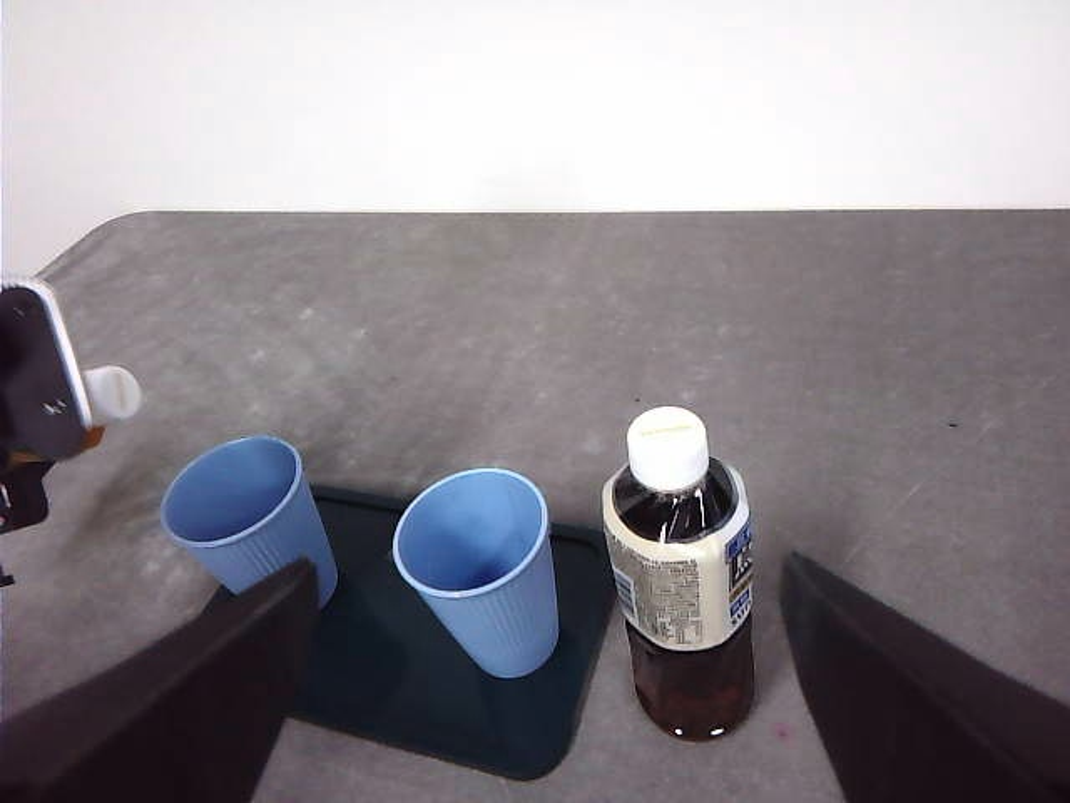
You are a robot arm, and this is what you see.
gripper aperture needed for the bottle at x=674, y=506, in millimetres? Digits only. 58
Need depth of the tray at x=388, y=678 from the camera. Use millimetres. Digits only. 456
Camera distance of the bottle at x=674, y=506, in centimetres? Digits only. 29
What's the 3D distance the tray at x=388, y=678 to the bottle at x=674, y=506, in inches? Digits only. 10
